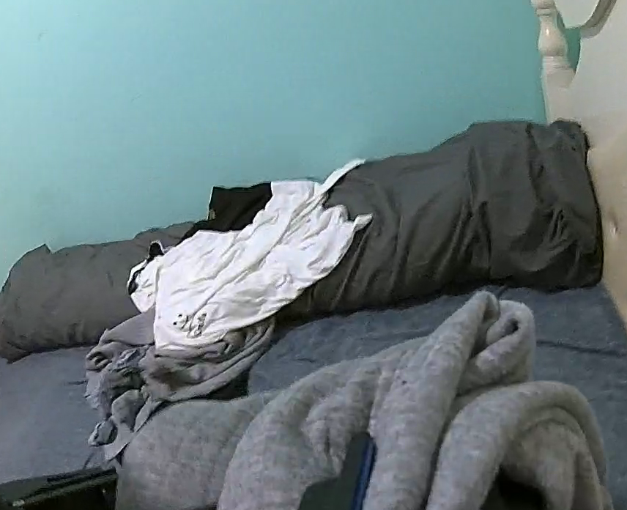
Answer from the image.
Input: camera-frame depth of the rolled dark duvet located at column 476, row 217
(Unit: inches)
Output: 28.6 inches
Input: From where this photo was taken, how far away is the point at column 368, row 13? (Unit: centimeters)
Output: 95.3 centimeters
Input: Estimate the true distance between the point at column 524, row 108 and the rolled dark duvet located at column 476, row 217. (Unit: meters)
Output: 0.418 meters
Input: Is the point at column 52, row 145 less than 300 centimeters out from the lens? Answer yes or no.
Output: yes
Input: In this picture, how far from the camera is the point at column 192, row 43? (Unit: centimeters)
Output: 108.8 centimeters
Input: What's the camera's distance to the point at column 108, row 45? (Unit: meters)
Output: 1.138 meters
